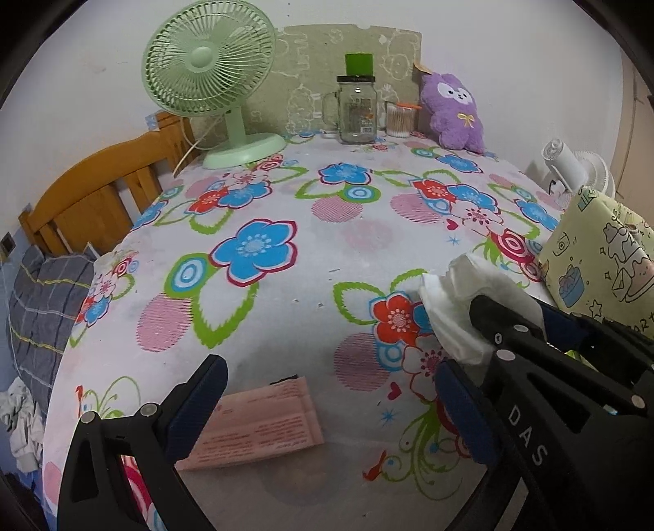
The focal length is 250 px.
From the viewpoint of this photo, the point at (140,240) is 25 centimeters away.
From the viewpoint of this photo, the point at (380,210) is 25 centimeters away.
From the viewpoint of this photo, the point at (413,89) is 45 centimeters away.
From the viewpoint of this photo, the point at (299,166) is 35 centimeters away.
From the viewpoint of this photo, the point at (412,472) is 10 centimeters away.
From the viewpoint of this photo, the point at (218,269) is 20 centimeters away.
